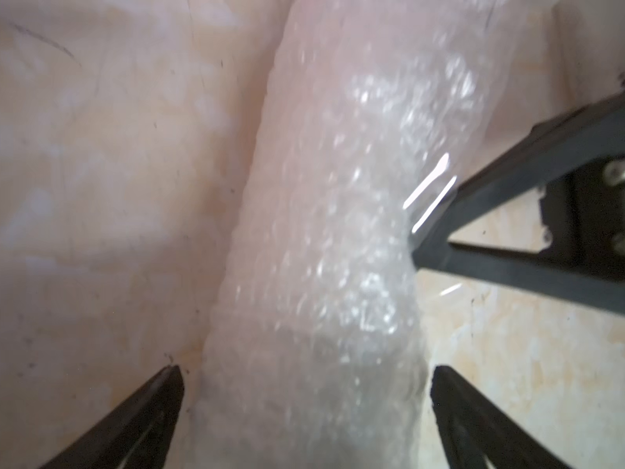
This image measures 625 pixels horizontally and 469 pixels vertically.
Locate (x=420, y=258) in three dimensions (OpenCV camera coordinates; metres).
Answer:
(0.042, 0.009, 0.106)

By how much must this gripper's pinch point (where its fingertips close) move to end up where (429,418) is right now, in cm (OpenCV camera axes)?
(7.4, 5.4, 6.7)

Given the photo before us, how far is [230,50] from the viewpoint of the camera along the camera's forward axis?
0.474 feet

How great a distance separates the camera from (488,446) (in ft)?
0.22

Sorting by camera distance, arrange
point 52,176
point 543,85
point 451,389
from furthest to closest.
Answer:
point 543,85
point 52,176
point 451,389

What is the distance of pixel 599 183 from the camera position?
92mm

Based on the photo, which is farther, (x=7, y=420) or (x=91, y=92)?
(x=91, y=92)

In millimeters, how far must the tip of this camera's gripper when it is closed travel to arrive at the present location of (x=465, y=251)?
75

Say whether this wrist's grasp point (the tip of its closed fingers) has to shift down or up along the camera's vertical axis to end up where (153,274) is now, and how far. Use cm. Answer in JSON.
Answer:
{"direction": "up", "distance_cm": 3.3}

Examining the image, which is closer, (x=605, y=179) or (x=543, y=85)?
(x=605, y=179)

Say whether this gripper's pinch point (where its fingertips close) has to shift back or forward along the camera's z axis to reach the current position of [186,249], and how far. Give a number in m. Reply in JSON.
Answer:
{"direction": "forward", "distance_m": 0.027}

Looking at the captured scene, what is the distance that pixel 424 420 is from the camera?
0.16 metres

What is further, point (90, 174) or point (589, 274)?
point (90, 174)

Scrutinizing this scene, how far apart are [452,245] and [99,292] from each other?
14.5 centimetres

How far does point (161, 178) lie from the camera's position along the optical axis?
12.3cm

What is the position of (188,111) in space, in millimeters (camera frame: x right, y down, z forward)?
(-64, -59, 131)

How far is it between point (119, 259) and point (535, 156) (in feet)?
0.53

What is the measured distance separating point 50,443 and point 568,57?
0.47m

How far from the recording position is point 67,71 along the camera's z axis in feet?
0.37

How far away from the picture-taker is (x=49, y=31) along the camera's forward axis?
11.3cm

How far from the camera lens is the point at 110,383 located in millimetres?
105

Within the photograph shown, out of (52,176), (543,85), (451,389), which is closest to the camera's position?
(451,389)

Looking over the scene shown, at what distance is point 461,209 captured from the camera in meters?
0.10

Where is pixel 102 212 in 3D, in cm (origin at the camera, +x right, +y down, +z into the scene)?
(-9.2, -0.9, 11.2)

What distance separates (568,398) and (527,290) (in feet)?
0.63

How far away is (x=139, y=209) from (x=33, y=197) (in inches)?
1.52

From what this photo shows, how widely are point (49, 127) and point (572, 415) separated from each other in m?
0.37
